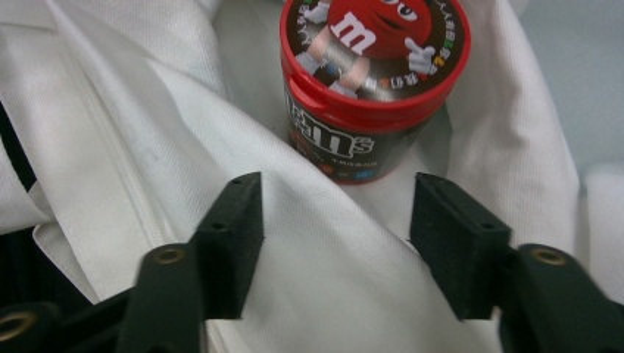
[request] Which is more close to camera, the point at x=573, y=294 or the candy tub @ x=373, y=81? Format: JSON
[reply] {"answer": "point at x=573, y=294"}
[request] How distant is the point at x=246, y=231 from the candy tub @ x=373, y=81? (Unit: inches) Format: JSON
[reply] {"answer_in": 2.3}
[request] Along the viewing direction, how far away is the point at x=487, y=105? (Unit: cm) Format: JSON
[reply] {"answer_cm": 11.7}
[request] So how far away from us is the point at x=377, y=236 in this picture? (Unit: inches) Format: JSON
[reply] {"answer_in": 3.3}
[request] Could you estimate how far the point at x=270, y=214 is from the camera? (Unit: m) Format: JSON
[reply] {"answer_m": 0.093}
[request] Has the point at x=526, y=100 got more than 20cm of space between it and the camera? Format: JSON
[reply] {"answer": false}
